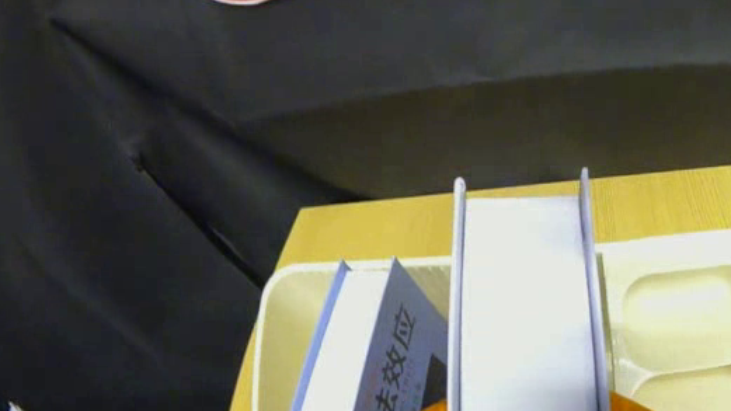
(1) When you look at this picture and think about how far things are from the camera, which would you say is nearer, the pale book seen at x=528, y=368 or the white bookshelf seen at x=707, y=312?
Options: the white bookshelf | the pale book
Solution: the pale book
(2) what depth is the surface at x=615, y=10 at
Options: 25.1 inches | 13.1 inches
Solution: 13.1 inches
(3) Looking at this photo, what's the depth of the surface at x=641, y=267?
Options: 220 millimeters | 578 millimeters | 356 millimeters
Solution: 220 millimeters
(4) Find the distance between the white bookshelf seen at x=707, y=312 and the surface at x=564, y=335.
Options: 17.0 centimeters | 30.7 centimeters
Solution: 17.0 centimeters
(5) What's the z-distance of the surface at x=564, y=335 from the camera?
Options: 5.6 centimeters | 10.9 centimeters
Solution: 10.9 centimeters
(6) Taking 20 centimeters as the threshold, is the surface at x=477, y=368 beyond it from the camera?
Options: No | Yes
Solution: No
